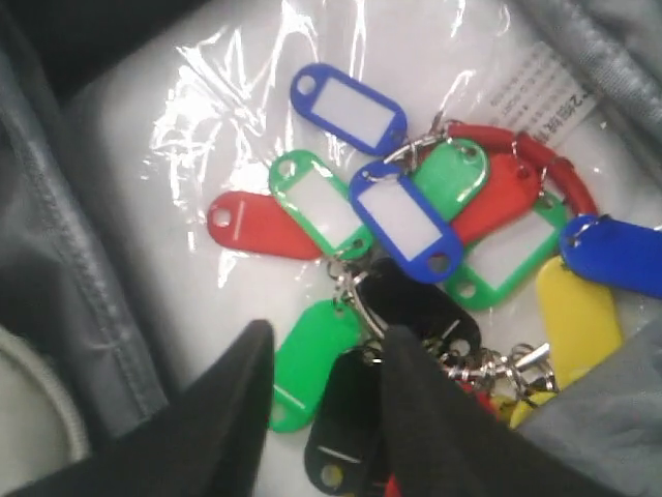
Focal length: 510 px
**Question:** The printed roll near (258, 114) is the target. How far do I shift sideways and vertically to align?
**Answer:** Not in the image

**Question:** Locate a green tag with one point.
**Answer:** (309, 362)

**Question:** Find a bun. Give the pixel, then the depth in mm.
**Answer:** Not in the image

